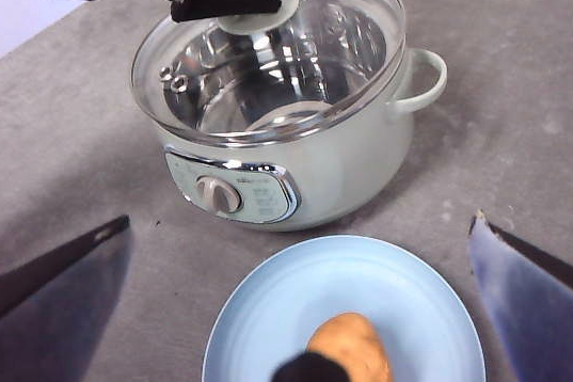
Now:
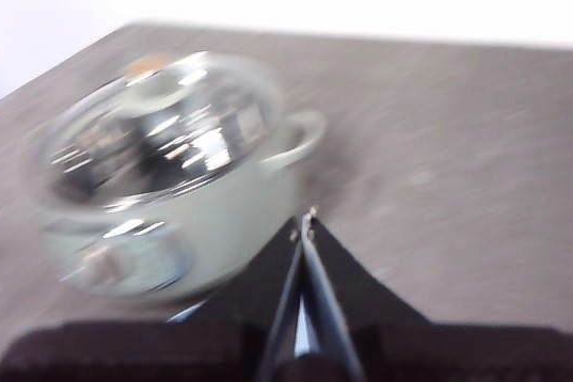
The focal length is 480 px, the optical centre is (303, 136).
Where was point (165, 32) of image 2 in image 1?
out of view
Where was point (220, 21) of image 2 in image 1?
out of view
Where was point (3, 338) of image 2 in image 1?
hidden
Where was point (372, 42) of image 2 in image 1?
out of view
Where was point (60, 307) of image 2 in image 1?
[166, 221]
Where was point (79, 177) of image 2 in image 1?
[186, 98]
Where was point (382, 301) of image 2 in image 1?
on the gripper
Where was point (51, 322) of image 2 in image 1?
[158, 235]
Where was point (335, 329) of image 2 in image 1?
on the gripper
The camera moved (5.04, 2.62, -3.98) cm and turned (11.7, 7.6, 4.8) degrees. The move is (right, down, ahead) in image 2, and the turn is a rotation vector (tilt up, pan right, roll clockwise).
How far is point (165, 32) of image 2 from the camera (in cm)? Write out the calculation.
Same point in image 1: out of view, so can't triangulate
Depth: about 100.3 cm
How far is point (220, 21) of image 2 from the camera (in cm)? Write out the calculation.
Same point in image 1: out of view, so can't triangulate
Depth: about 97.5 cm
